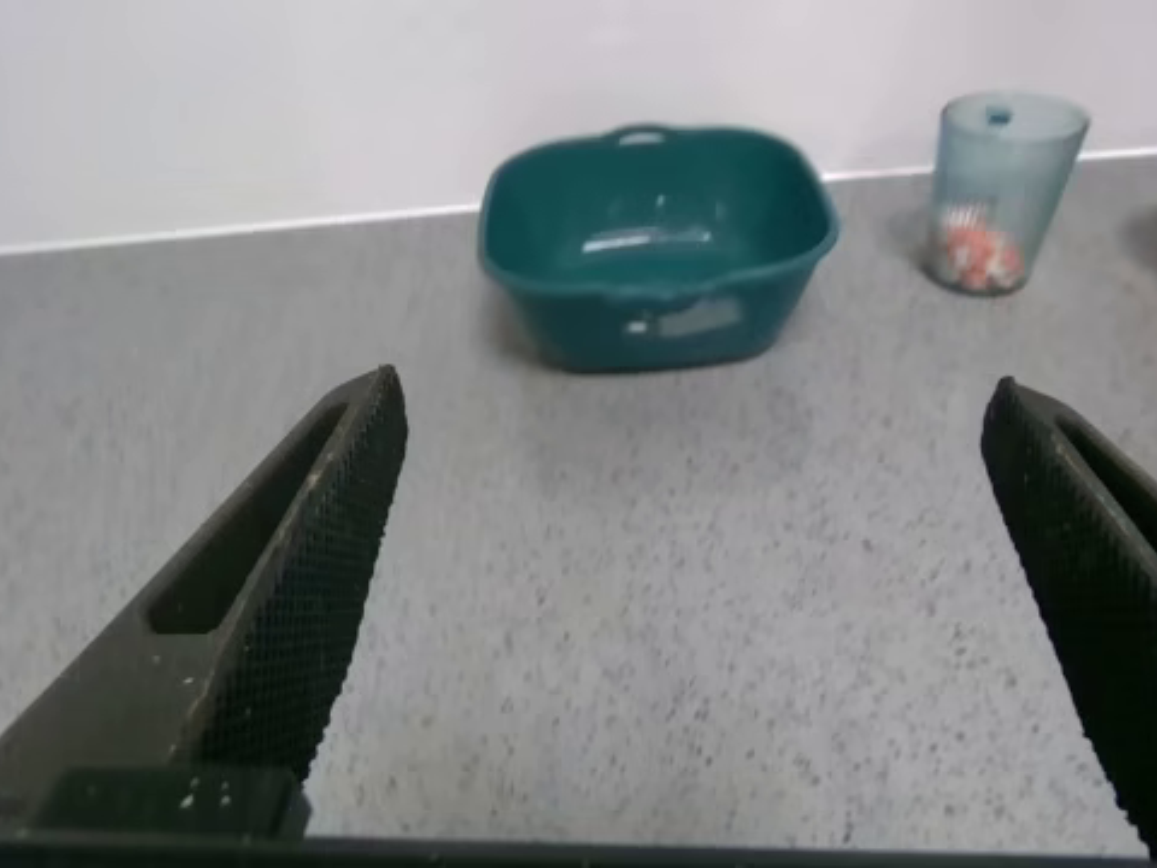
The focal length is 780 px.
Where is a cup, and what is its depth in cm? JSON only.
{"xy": [984, 179], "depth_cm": 46.5}
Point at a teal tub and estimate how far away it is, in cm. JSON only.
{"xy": [656, 227], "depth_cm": 58.3}
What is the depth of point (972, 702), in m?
0.310
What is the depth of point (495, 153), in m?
0.645
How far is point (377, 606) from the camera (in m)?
0.364
